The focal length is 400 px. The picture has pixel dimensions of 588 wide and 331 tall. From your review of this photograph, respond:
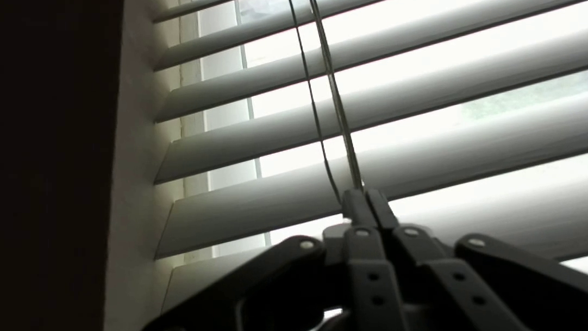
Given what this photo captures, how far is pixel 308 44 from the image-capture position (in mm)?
259

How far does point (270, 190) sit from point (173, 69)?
12.7 cm

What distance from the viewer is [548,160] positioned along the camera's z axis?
0.616 ft

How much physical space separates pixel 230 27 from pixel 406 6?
0.122 metres

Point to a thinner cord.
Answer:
(306, 73)

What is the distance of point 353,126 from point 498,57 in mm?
92

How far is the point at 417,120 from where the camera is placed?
226mm

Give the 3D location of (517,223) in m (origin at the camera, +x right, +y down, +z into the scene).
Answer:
(0.104, 0.027, 0.185)

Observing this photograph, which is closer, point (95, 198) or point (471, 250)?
point (471, 250)

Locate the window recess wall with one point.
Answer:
(131, 187)

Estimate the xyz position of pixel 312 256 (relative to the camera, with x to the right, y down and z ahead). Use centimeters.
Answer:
(0.5, 2.6, 11.4)

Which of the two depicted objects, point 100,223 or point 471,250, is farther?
point 100,223

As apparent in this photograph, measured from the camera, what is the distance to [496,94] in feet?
0.705

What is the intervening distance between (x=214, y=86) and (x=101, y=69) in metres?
0.068

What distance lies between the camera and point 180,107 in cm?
25.1

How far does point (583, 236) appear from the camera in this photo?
17.3 cm

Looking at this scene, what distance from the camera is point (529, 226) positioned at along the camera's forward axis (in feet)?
0.600

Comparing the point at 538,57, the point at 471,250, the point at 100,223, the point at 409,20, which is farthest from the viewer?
the point at 409,20

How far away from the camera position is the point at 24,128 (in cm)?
21.2

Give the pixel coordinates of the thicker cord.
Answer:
(343, 117)
